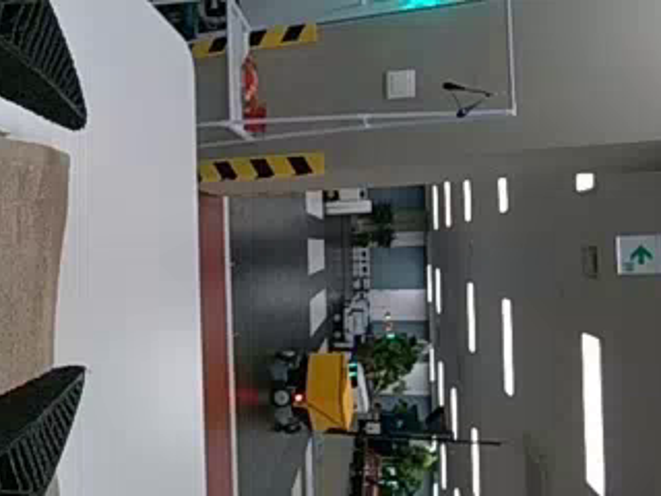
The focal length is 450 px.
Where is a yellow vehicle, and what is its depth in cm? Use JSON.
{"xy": [312, 395], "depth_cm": 425.5}
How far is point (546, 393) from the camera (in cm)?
467.8
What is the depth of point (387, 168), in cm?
214.0
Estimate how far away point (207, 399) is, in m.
3.002
